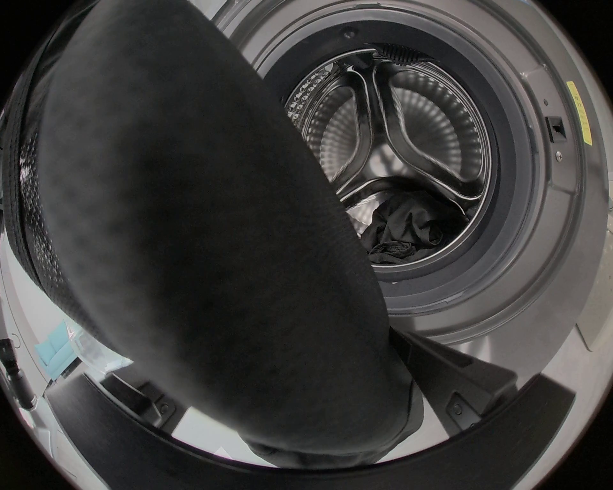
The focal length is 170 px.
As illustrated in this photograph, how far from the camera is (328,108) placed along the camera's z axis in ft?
1.108

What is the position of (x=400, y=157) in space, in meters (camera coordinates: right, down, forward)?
(0.209, -0.196, 0.316)

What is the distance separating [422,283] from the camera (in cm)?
16.6

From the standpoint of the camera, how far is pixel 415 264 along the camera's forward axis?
0.197 m

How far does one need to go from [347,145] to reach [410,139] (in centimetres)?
15.1

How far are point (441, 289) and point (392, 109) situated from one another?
367 millimetres

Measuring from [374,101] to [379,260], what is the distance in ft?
1.116

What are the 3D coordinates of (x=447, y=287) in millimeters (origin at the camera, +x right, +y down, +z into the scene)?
(142, 44, 133)

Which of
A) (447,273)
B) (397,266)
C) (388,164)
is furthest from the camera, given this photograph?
(388,164)

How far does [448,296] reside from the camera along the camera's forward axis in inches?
5.26

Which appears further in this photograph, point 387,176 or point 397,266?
point 387,176

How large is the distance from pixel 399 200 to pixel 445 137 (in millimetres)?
198

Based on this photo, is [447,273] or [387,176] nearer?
[447,273]

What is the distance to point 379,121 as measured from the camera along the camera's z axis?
295mm

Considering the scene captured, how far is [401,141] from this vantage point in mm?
297

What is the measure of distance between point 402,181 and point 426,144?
0.102 metres

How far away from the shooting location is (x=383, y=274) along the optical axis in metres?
0.220

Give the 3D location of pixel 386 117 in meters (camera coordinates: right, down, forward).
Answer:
(0.173, -0.277, 0.284)

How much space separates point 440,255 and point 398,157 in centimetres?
25.9

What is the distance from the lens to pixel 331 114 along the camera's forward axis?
13.91 inches

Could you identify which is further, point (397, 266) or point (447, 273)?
point (397, 266)

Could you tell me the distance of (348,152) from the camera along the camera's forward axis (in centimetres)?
37.9

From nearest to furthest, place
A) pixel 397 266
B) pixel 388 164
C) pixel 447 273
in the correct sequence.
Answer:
pixel 447 273
pixel 397 266
pixel 388 164
